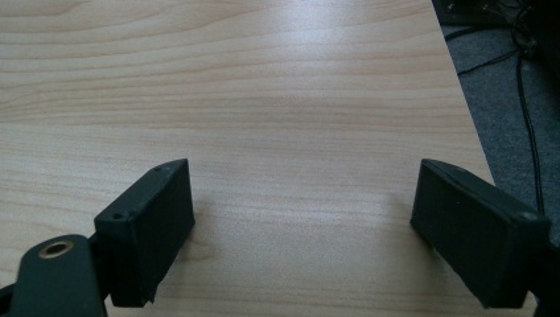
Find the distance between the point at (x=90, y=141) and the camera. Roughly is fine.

roughly 118 millimetres

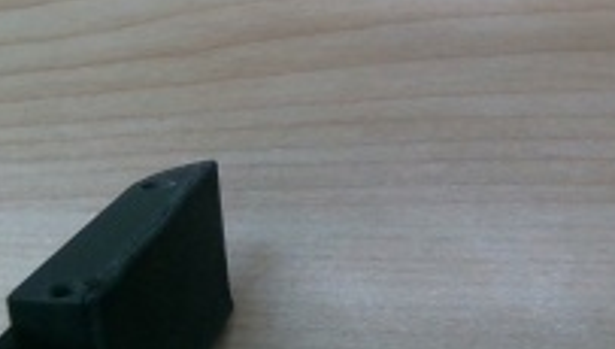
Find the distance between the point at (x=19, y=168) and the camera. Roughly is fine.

roughly 125 millimetres

